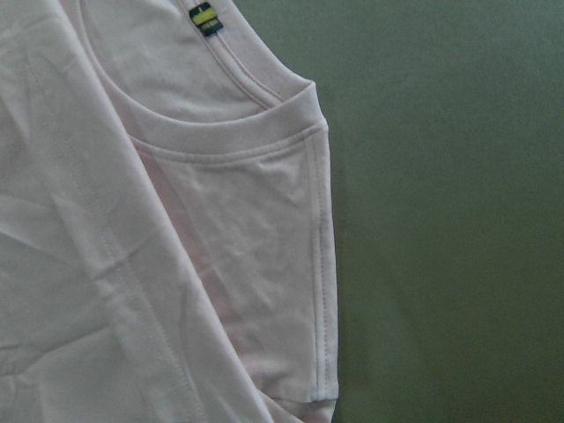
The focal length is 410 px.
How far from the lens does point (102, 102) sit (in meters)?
0.20

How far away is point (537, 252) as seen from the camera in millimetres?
202

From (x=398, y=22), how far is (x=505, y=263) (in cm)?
13.4

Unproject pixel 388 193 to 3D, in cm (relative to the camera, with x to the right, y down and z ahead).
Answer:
(5.3, -0.8, 20.5)

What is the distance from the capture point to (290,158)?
0.20 metres

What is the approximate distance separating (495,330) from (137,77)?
218 millimetres

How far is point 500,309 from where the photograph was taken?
0.20 metres

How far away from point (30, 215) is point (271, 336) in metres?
0.13

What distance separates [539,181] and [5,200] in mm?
266

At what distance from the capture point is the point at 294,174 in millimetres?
202

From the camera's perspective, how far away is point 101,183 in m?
0.20

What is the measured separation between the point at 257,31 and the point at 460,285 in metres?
0.17

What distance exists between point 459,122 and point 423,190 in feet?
0.13

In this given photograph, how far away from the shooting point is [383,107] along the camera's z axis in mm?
209

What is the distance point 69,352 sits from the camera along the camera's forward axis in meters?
0.19

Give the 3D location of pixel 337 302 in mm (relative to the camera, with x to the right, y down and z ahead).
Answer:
(27, 45, 200)

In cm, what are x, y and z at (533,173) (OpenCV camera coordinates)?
(12.7, -1.9, 20.6)

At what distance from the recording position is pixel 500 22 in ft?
0.70
